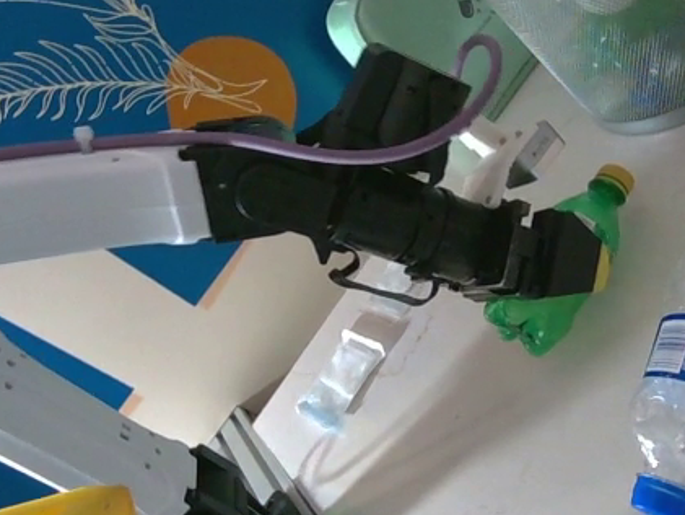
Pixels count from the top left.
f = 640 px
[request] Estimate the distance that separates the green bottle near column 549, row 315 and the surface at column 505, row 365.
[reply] Straight line: 7.9 cm.
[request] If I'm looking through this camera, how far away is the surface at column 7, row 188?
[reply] Close to 35.1 cm.
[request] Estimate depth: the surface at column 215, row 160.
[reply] Roughly 34.9 cm from the viewpoint.
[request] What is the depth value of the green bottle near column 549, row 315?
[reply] Somewhere near 46.1 cm.
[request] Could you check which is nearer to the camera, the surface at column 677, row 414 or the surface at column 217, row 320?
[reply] the surface at column 677, row 414
